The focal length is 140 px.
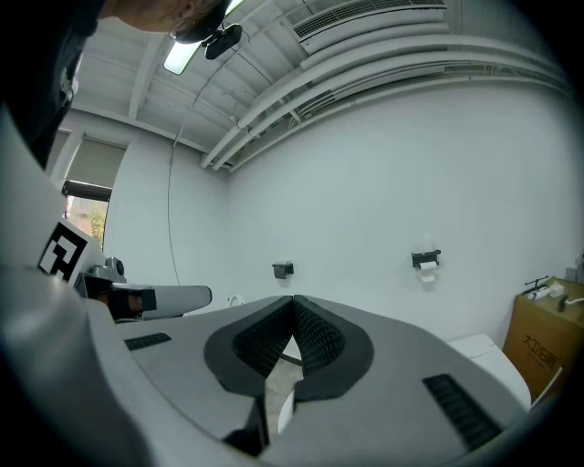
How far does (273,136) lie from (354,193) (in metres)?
1.405

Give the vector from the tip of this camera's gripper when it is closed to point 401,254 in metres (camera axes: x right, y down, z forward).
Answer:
(0.751, 0.115, 0.675)

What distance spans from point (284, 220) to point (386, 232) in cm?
92.7

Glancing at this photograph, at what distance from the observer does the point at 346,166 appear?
1.066 m

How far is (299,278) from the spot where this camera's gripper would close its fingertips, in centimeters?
119.9

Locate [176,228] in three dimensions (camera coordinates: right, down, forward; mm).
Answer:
(-1501, -9, 1490)

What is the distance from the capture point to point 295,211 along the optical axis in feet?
4.373

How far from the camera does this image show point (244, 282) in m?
1.705

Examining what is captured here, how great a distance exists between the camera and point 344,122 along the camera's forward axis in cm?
109.3

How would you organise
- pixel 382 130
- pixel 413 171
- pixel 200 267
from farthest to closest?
1. pixel 200 267
2. pixel 382 130
3. pixel 413 171

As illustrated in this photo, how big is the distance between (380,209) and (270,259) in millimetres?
1142

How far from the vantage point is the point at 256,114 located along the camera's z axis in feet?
3.721

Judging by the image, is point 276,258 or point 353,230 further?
point 276,258

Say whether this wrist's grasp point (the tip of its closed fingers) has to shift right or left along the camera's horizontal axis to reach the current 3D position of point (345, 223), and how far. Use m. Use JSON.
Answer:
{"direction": "right", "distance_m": 0.426}

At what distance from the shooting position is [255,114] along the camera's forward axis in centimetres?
113.1

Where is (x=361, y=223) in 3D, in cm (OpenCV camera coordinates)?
(52.2, -4.6, 96.7)

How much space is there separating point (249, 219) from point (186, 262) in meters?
1.021

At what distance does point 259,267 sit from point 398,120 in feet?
6.595

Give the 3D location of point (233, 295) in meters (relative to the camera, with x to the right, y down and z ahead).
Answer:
(-0.639, 0.717, 1.350)

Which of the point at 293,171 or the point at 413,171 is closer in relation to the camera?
the point at 413,171

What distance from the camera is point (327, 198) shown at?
3.770 feet

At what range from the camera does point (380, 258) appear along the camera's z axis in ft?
2.839

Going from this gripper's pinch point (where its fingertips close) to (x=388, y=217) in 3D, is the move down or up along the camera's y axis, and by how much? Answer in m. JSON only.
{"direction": "up", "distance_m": 0.135}

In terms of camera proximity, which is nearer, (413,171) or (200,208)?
(413,171)

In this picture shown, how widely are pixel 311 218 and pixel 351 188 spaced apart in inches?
16.77

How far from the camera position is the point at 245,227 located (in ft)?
5.821

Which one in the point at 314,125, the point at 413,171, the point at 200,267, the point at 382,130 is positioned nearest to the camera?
the point at 413,171
